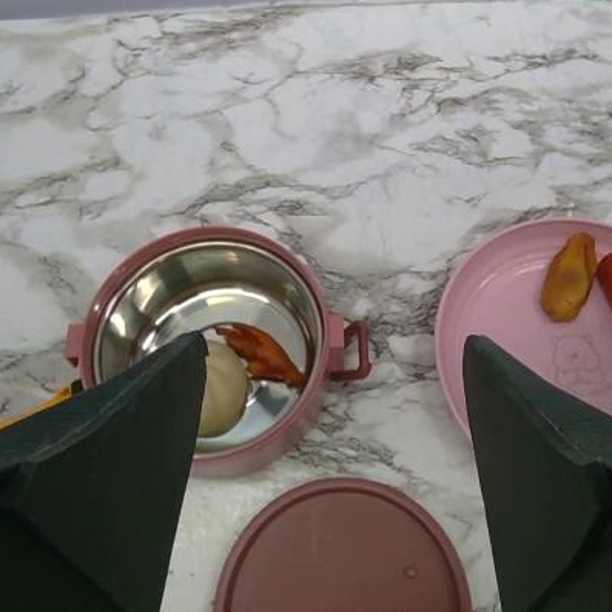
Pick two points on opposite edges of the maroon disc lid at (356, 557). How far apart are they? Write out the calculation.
Real span ≈ 13.2 cm
Endpoints: (228, 557), (457, 557)
Span in pixels = 457 - 228 = 229 px
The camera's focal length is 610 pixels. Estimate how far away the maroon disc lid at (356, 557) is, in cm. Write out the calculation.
Distance = focal length · real span / span in pixels = 610 · 13.2 / 229 = 35.2 cm
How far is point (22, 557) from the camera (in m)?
0.068
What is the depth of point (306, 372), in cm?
39.6
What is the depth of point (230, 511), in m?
0.370
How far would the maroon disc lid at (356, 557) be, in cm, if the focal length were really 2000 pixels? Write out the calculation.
Distance = focal length · real span / span in pixels = 2000 · 13.2 / 229 = 115.3 cm
